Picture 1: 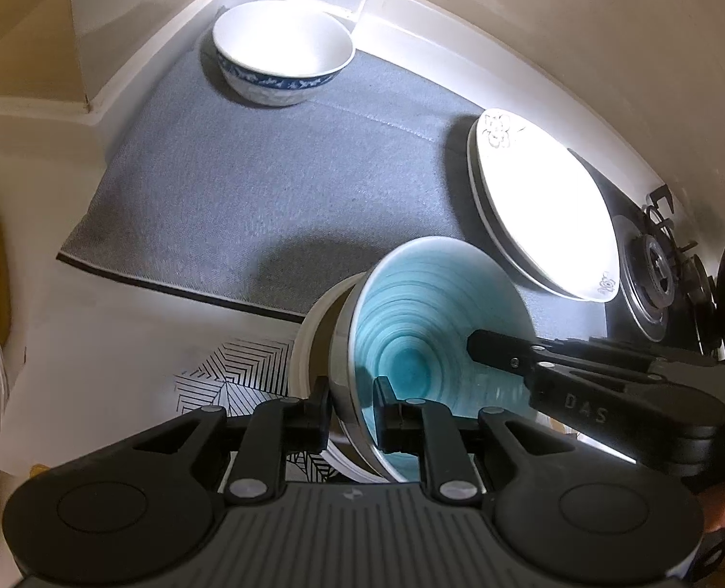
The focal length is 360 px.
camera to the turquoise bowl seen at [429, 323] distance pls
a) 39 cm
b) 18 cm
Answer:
b)
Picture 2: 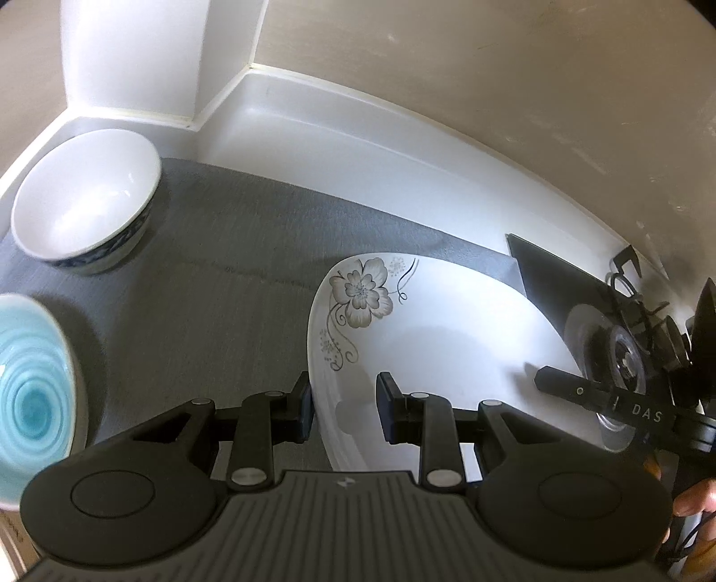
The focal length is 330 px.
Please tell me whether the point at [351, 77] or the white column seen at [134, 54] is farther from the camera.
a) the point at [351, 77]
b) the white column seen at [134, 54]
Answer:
a)
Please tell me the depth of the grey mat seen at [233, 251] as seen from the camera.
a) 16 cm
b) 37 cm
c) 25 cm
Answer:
c)
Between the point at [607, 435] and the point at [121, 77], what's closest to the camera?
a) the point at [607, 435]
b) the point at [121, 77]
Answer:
b)
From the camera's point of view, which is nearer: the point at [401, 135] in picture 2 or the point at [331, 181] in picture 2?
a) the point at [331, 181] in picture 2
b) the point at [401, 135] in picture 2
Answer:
a)
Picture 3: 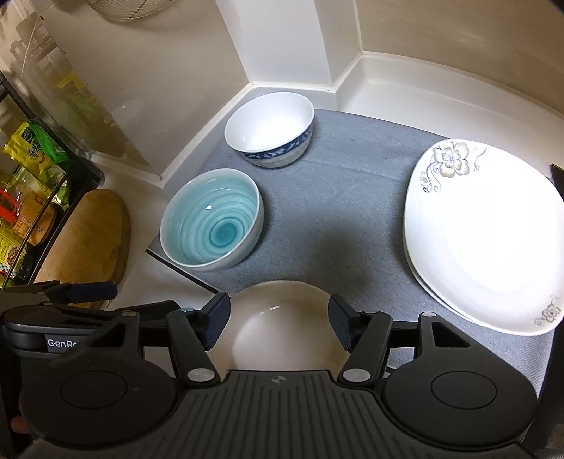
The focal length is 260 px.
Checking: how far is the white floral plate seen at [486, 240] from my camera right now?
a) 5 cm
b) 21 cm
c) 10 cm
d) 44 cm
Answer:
b)
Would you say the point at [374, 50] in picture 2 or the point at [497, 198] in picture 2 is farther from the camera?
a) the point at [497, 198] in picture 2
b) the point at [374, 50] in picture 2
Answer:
a)
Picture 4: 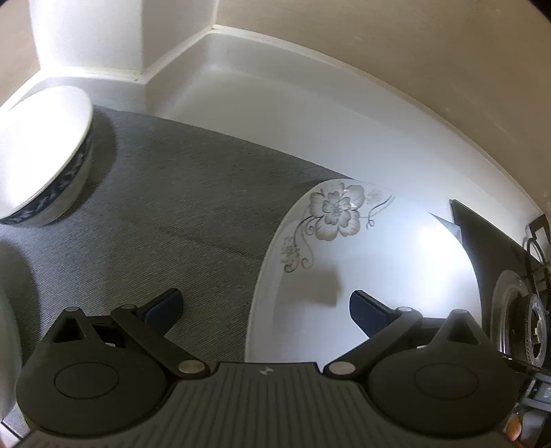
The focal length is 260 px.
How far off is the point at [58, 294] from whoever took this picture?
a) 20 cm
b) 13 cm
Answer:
b)
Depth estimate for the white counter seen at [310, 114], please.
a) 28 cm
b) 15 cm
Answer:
a)
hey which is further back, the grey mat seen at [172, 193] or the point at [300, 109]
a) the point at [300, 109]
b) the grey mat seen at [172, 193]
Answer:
a)
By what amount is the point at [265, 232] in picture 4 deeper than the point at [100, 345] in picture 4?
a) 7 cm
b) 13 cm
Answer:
b)
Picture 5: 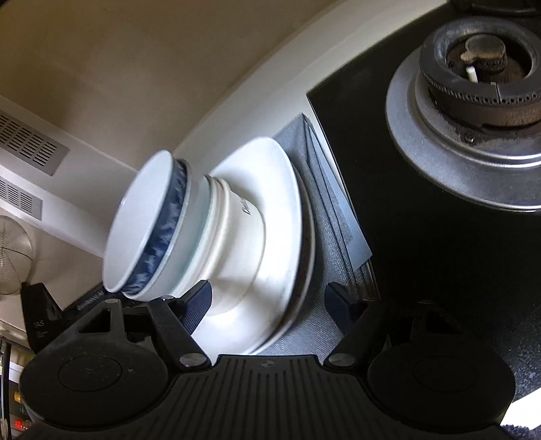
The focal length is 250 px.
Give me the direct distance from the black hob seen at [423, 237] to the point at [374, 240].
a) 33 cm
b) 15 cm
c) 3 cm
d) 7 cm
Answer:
c)
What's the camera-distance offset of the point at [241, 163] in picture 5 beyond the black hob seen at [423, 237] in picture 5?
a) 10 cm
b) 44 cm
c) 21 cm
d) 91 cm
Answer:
a)
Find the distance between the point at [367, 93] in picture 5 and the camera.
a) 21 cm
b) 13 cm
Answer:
a)
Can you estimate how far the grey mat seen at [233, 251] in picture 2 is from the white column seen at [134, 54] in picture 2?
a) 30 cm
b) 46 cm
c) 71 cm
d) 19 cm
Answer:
d)
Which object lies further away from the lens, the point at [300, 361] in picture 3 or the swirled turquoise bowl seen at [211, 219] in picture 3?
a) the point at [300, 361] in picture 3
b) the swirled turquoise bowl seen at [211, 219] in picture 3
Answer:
b)
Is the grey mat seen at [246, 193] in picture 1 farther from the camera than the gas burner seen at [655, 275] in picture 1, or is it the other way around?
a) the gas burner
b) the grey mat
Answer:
a)
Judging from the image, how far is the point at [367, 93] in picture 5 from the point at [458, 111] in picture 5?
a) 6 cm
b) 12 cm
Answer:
b)
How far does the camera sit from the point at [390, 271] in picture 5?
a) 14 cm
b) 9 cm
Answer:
a)
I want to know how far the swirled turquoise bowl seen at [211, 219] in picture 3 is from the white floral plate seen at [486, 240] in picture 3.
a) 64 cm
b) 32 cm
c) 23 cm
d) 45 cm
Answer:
b)
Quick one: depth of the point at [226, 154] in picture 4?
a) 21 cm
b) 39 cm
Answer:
a)
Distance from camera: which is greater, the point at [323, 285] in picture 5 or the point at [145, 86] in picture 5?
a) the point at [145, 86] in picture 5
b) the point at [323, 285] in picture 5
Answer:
a)
